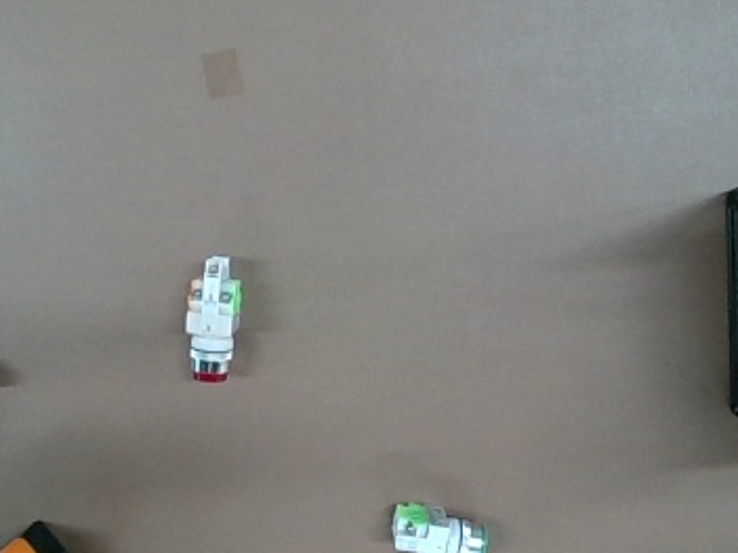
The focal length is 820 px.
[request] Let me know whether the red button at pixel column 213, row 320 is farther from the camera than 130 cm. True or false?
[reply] False
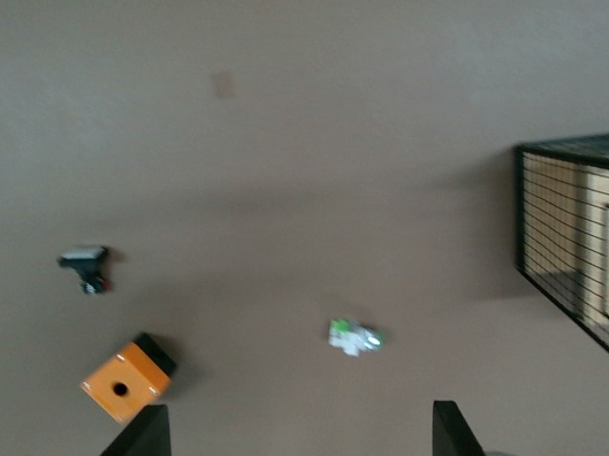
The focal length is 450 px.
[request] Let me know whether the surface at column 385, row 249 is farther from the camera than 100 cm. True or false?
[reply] False
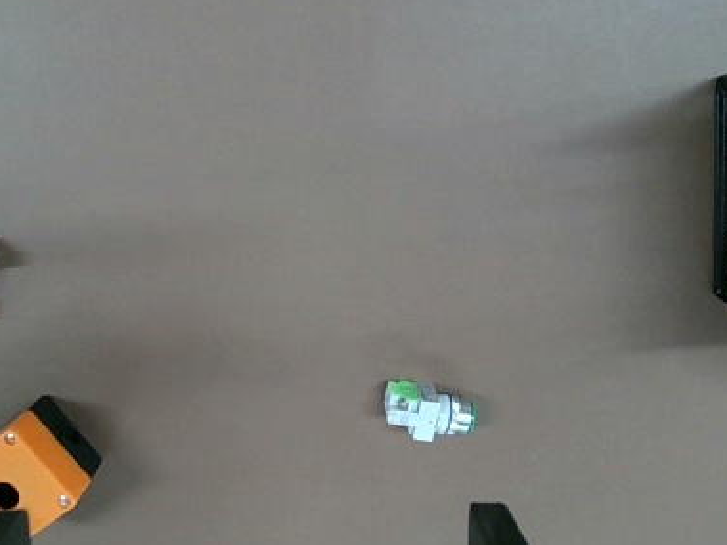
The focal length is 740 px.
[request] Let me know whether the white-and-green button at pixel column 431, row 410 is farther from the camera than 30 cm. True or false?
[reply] True
